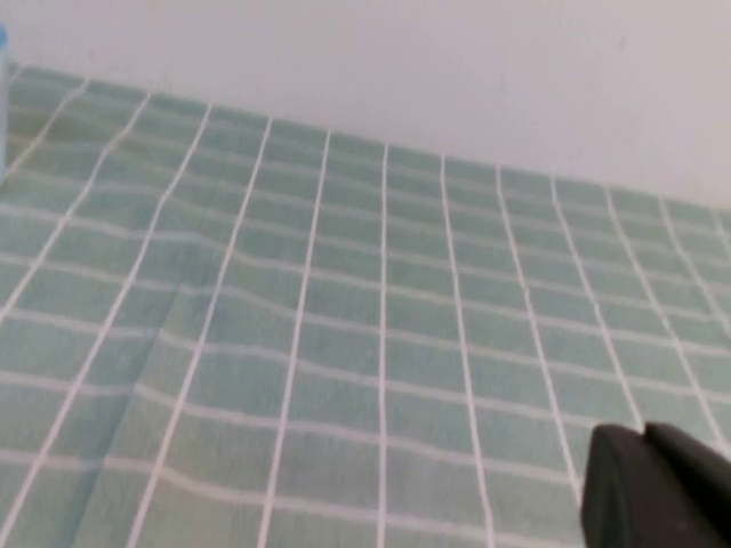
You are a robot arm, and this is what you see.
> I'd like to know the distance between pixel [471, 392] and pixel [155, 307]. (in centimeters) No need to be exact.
Straight line: 17 cm.
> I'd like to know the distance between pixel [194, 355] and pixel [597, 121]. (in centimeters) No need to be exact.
Straight line: 38 cm.
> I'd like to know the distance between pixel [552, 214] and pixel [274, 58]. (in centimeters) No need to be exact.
Straight line: 24 cm.
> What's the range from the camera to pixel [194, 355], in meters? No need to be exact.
It's about 0.34 m away.
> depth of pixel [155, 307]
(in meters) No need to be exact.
Looks like 0.36 m.
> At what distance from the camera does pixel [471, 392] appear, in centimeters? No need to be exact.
The depth is 37 cm.
